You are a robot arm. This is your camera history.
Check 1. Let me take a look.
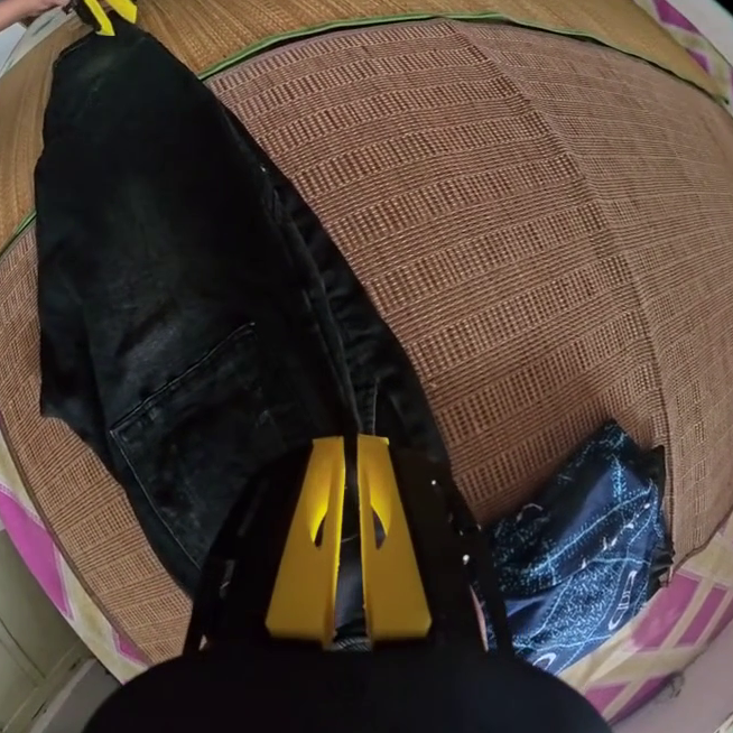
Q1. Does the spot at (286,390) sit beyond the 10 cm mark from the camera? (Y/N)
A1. Y.

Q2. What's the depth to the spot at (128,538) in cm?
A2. Roughly 25.8 cm.

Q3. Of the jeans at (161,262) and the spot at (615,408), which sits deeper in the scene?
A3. The spot at (615,408).

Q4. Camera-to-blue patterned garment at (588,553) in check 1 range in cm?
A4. Roughly 21.4 cm.

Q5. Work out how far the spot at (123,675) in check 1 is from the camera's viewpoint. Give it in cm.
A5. Roughly 25.1 cm.

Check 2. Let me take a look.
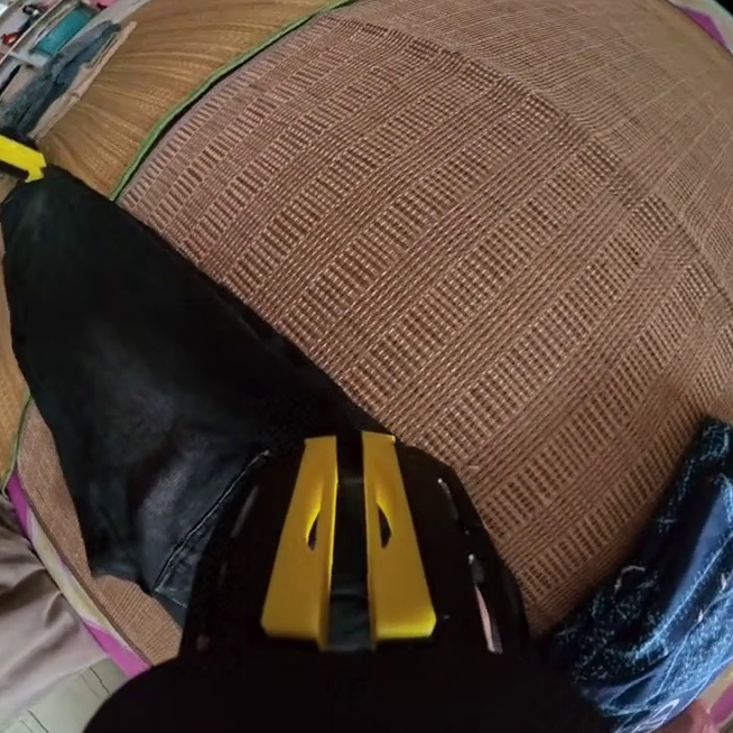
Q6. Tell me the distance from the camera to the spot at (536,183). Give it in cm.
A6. Roughly 19.7 cm.

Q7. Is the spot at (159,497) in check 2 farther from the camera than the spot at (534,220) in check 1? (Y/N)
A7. N.

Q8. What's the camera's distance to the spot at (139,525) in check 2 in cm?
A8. Roughly 21.1 cm.

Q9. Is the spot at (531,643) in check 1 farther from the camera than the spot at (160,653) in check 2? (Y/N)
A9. N.

